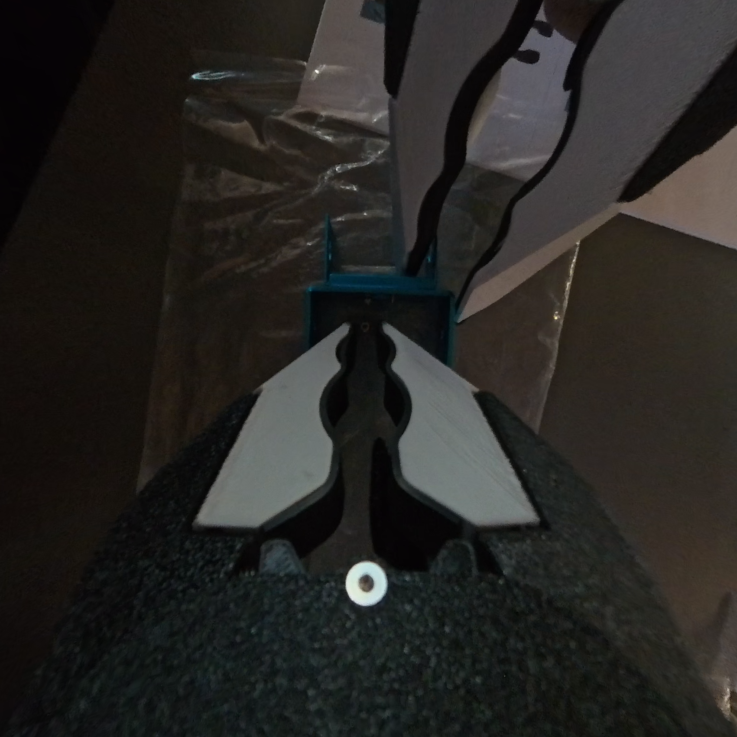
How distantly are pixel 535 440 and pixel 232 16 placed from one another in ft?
0.67

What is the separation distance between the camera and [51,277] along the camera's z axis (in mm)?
157

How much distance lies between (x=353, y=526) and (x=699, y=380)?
0.556 ft

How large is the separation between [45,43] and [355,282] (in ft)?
0.56

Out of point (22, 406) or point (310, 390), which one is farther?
point (22, 406)

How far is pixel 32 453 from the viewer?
164 millimetres

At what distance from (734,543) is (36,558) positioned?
32.5cm

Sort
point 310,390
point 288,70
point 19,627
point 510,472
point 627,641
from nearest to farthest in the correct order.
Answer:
point 627,641
point 510,472
point 310,390
point 288,70
point 19,627

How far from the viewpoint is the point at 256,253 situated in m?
0.15

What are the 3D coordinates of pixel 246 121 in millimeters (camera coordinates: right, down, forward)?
(-53, -108, 150)

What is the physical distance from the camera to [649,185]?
83 mm

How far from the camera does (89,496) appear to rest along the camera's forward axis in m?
0.17

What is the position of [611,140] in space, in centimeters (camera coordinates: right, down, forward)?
(5.7, -5.4, 8.1)

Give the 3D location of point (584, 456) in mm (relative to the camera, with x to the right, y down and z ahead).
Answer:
(99, 39, 160)

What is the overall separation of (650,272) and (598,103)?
105 mm

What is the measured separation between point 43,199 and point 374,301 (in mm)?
154

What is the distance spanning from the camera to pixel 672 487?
6.30 inches

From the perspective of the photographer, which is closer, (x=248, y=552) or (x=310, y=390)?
(x=248, y=552)

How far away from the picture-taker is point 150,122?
15.0cm

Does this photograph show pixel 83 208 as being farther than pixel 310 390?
Yes

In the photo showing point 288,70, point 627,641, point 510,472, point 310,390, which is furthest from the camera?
point 288,70

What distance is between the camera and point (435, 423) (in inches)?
3.36

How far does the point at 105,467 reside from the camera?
0.538 feet
